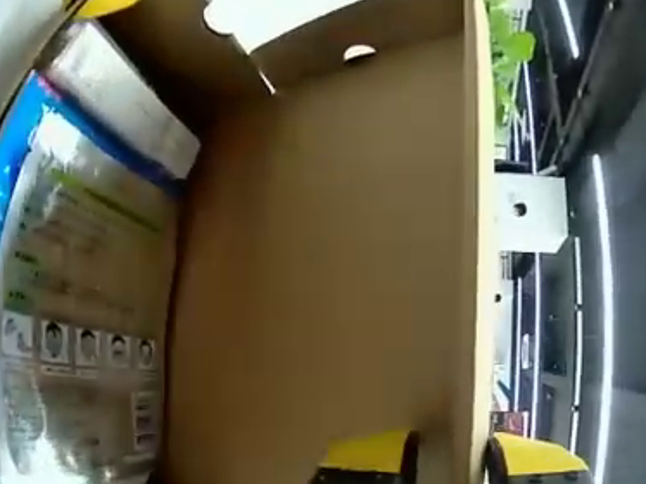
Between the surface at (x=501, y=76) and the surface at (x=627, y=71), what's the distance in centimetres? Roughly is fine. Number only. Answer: 379
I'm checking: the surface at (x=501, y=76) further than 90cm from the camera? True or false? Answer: False.
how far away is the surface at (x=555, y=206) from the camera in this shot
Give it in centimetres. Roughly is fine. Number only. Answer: 468
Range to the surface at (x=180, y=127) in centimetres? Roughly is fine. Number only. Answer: 22
